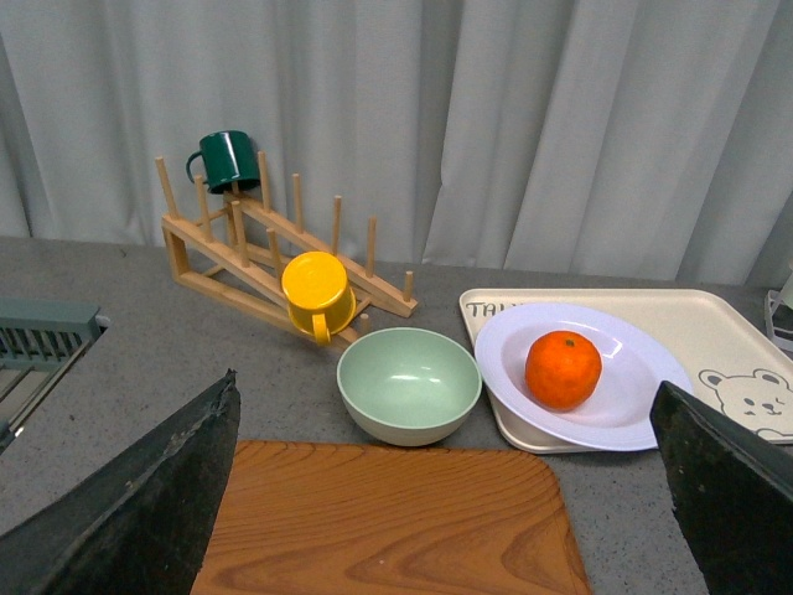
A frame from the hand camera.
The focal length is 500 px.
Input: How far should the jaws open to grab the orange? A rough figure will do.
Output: I'd estimate 7 cm.
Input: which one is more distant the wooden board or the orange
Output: The farther one is the orange.
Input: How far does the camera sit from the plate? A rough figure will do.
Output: Looks like 53 cm.
